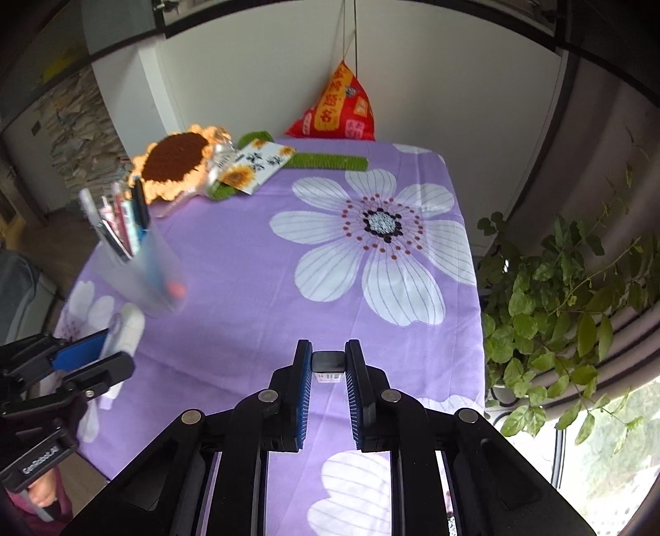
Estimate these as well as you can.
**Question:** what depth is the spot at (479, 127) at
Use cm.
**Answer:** Depth: 48.4 centimetres.

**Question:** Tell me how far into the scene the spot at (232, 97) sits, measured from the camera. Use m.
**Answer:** About 0.516 metres from the camera.

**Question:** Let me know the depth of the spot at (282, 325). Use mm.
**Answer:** It's 232 millimetres away.

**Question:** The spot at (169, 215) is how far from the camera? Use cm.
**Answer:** It's 33.3 centimetres away.

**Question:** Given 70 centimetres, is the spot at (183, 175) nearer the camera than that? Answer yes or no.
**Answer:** yes

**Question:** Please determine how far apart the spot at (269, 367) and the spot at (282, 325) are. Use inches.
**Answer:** roughly 1.6 inches

